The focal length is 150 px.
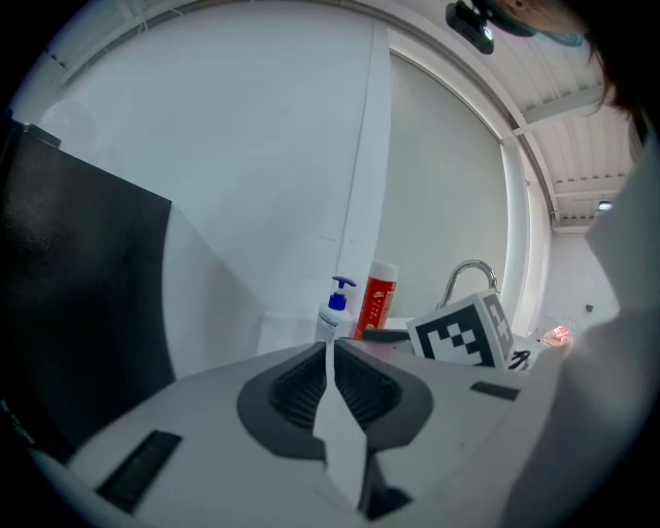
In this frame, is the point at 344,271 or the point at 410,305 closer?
the point at 344,271

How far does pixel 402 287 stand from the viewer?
0.62m

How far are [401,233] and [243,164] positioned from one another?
0.59 m

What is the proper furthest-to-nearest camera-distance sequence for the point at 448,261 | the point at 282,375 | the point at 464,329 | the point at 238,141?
the point at 448,261 → the point at 238,141 → the point at 464,329 → the point at 282,375

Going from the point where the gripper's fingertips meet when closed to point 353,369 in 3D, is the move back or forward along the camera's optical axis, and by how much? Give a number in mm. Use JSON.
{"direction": "back", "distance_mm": 30}

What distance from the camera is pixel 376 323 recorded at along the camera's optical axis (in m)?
0.29

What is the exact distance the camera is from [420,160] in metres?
0.60

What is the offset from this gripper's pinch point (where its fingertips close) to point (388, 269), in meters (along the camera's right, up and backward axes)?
(0.100, 0.043, -0.173)

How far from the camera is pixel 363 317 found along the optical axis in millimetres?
305

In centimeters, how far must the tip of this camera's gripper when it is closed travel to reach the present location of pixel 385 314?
21.4

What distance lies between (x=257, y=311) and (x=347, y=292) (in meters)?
0.22

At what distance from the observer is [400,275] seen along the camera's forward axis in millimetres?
613

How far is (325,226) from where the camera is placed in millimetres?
362

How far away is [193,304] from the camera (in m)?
0.29

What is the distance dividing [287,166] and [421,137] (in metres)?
0.75

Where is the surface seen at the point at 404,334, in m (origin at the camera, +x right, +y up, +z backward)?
(0.096, -0.092, -0.181)

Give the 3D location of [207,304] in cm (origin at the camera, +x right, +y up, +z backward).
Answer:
(-29.0, -9.5, -30.4)

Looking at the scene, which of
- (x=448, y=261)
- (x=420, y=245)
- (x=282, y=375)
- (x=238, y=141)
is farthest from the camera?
(x=448, y=261)

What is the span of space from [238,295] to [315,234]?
0.744 feet

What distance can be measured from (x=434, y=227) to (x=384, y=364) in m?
0.78

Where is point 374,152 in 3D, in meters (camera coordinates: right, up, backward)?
(0.123, 0.315, -0.371)

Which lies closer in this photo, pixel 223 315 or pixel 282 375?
pixel 282 375

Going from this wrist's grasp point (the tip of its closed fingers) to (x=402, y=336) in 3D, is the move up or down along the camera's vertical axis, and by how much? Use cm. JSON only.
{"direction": "down", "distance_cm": 4.0}

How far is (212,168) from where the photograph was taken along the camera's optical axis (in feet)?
0.92

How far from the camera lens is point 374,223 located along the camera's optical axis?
0.39 metres

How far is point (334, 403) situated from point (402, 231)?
24.14 inches

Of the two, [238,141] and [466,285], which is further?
[466,285]
